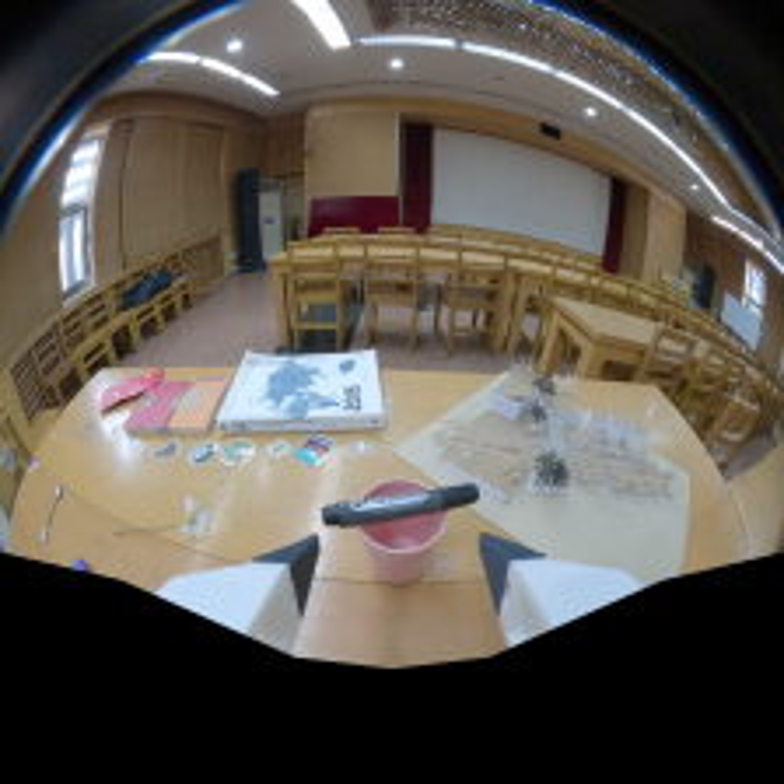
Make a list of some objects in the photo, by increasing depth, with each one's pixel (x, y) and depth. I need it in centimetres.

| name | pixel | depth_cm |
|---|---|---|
| pink cup | [372, 540] | 23.1 |
| black marker pen | [407, 505] | 23.7 |
| white flower | [197, 519] | 32.4 |
| small sticker | [166, 453] | 41.5 |
| small sticker | [201, 453] | 42.5 |
| small sticker | [243, 449] | 44.1 |
| small sticker | [278, 449] | 44.8 |
| small sticker | [316, 446] | 45.9 |
| red book | [152, 414] | 46.8 |
| white book | [267, 390] | 52.1 |
| wooden chair | [316, 278] | 198.6 |
| wooden chair | [390, 278] | 220.0 |
| wooden chair | [477, 285] | 223.1 |
| black speaker | [246, 183] | 406.8 |
| white projector screen | [491, 183] | 474.4 |

